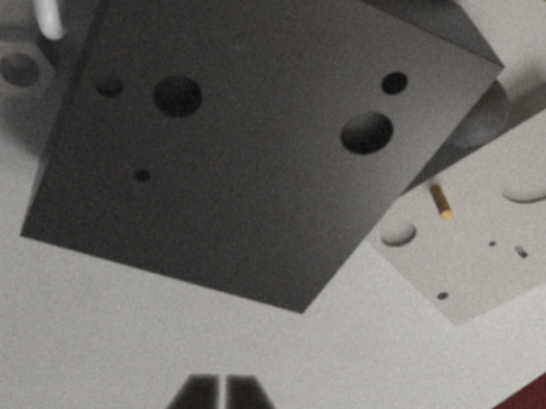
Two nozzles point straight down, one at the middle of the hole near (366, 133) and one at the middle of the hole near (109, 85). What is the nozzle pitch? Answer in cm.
12.5
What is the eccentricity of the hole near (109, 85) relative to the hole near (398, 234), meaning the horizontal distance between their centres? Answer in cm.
22.2
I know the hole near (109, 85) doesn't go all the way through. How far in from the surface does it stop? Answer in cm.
0.5
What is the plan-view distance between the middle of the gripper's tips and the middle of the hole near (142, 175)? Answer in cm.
13.5
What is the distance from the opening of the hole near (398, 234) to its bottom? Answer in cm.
0.5
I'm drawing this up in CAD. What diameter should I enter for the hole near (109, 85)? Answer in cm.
1.3
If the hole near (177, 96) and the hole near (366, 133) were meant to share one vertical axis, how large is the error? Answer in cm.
9.4
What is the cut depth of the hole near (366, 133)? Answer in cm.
1.1
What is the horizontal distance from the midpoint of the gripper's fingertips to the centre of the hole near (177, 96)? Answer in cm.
8.6
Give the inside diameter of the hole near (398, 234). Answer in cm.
2.4
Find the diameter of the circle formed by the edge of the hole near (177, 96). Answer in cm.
2.3
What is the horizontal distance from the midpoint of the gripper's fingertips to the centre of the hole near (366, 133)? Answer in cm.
13.5
